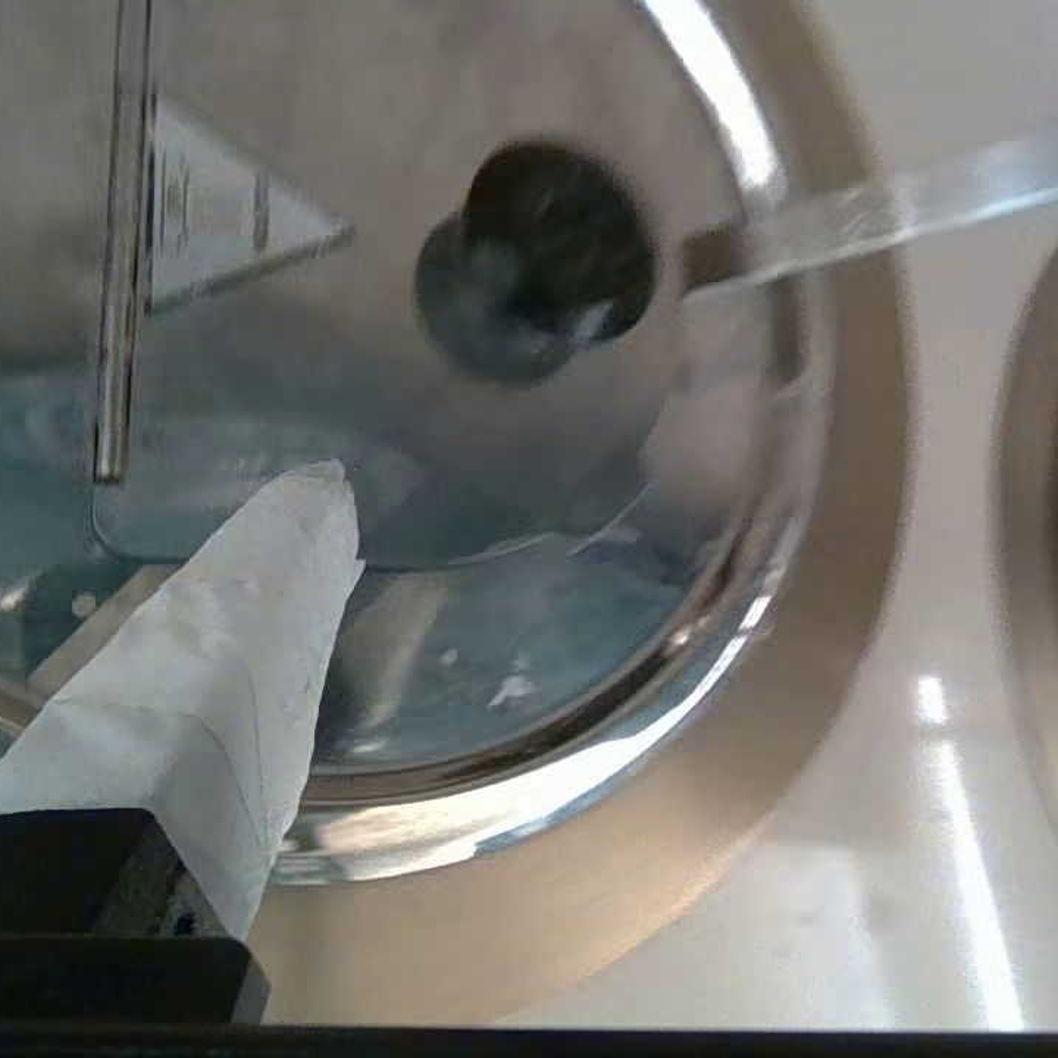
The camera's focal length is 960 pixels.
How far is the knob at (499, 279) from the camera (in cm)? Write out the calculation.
Real size ~ 5.5 cm
Edges: (424, 326), (630, 198)
Apparent size = sqrt((630 - 424)**2 + (326 - 198)**2) = 243 px
Distance from the camera = focal length * real size / apparent size = 960 * 5.5 / 243 = 21.7 cm
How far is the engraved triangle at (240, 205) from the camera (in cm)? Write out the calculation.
Real size ~ 3.3 cm
Edges: (148, 204), (316, 206)
Apparent size = sqrt((316 - 148)**2 + (206 - 204)**2) = 168 px
Distance from the camera = focal length * real size / apparent size = 960 * 3.3 / 168 = 18.9 cm
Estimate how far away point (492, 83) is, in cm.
23.3
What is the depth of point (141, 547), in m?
0.181
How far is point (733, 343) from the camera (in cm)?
26.5
